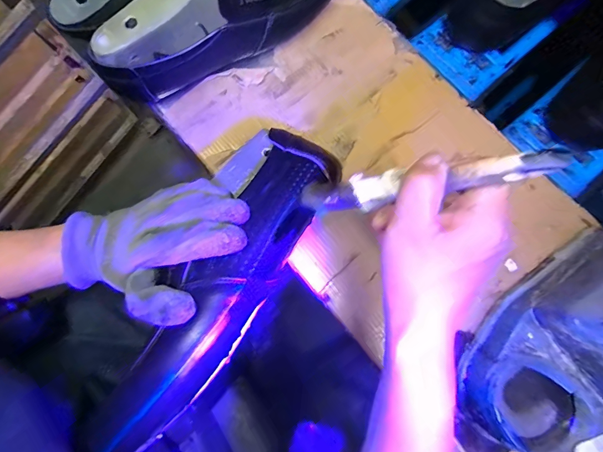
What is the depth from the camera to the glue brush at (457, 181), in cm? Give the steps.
Edge pixels: (300, 199), (573, 160)
Actual size parallel to the image plane ~ 17.1 cm
Size in the image = sqrt((573 - 300)**2 + (199 - 160)**2) = 276 px
Focal length ~ 370 px
Distance from the camera = focal length * actual size / size in the image = 370 * 17.1 / 276 = 22.9 cm
